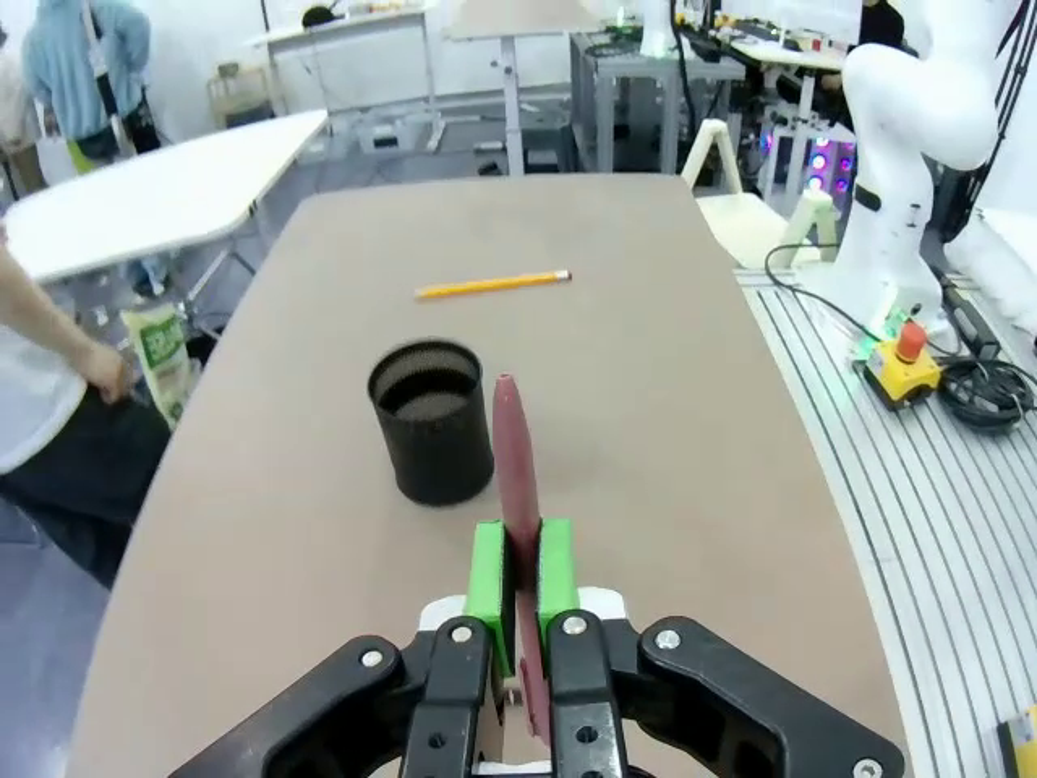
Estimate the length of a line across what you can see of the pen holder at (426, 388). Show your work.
Actual span ≈ 12.5 cm
Edges: (419, 343), (441, 505)
Span in pixels = √((441 − 419)² + (505 − 343)²) = 163 px
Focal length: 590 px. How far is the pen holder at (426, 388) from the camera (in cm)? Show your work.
Distance from the camera = focal length × actual span ÷ span in pixels = 590 × 12.5 ÷ 163 = 45.2 cm
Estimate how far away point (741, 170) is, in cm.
240.1
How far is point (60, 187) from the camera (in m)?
1.251
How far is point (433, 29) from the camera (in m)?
3.474
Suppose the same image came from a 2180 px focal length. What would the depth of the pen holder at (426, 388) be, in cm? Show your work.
Distance from the camera = focal length × actual span ÷ span in pixels = 2180 × 12.5 ÷ 163 = 167.2 cm
